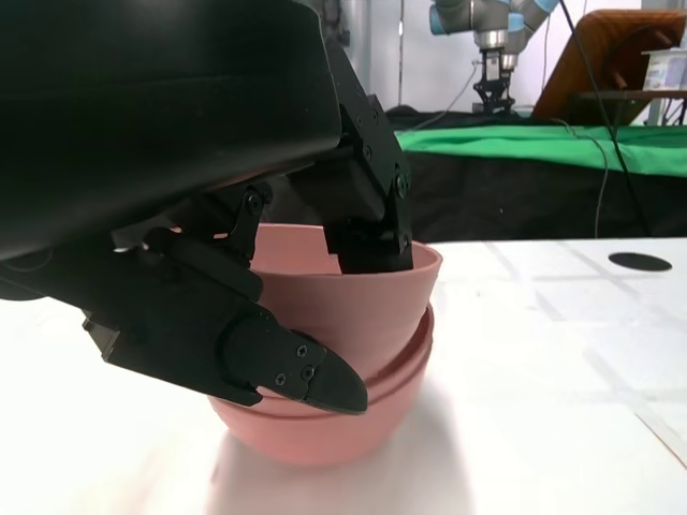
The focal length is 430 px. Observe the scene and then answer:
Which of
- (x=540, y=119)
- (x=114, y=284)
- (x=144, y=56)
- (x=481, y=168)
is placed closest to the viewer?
(x=144, y=56)

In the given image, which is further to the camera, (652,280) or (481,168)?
(481,168)

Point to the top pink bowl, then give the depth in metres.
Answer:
(370, 306), 0.138 metres

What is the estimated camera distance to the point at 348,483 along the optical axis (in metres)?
0.201

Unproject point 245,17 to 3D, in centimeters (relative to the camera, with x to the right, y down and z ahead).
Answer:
(-1.7, -4.0, 7.0)

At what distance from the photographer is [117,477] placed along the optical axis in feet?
0.680

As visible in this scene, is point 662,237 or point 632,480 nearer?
point 632,480

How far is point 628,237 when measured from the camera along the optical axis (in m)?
0.736

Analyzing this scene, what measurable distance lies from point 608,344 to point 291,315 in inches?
10.80

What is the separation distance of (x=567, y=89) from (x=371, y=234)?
100.7 cm

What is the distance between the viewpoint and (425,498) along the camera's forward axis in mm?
192

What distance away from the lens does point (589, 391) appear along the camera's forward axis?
0.260m

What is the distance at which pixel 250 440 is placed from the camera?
18.6cm

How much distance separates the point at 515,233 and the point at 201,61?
0.736 meters

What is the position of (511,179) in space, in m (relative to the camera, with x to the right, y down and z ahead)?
(0.271, -0.130, 0.709)

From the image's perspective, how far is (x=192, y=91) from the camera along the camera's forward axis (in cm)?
6.4

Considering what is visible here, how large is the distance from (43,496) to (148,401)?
70 mm

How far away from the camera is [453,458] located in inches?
8.43
